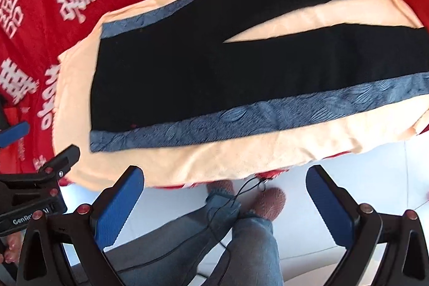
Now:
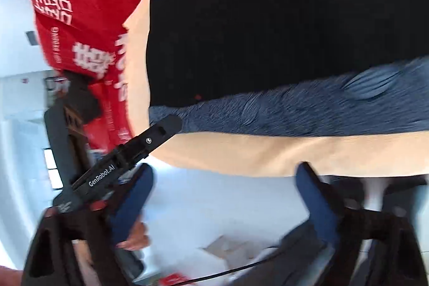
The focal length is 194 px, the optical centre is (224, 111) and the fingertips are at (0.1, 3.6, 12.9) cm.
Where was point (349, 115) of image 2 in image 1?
[224, 129]
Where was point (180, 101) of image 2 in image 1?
[119, 128]
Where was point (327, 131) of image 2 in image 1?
[213, 138]
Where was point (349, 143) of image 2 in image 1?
[225, 146]
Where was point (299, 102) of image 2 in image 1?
[199, 125]
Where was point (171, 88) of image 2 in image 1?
[113, 118]
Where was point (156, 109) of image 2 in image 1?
[97, 133]
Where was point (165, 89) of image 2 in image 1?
[107, 119]
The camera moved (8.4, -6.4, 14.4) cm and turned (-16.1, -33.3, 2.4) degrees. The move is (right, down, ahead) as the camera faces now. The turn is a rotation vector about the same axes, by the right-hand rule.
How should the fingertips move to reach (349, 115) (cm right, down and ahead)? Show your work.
In image 1: (224, 129)
Lens distortion: large, but it mostly cancels out here
With the camera's turn undone = (224, 129) rotated by (16.1, 33.3, -2.4) degrees = (353, 67)
Shift in y = 67 - 115 = -48 px
Pixels from centre = 67 - 111 = -44 px
Depth = (focal length * move down - pixels from centre * move ahead) / shift = (194 * (-6.4) - (-44) * 14.4) / (-48) = (-1241.6 - (-633.6)) / (-48) = -608 / (-48) = 12.7 cm
Right of the camera ~ 9.7 cm
Down from the camera ~ 0.3 cm
From the fingertips = (right, down, depth) - fingertips = (9.7, 0.3, 12.7) - (0.1, 3.6, 12.9) = (9.6, -3.3, -0.2) cm
Would the fingertips close on that exact spot? no
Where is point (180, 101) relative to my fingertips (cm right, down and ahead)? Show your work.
In image 1: (119, 128)
Lens distortion: too large to triangulate
Depth by eye ~ 29.5 cm
Right of the camera = (x - centre x) * depth / focal length = (180 - 224) * 29.5 / 194 = -6.7 cm
Down from the camera = (y - centre y) * depth / focal length = (101 - 111) * 29.5 / 194 = -1.5 cm
From the fingertips = (right, down, depth) - fingertips = (-6.7, -1.5, 29.5) - (0.1, 3.6, 12.9) = (-6.8, -5.1, 16.6) cm
Would the fingertips close on that exact spot? no
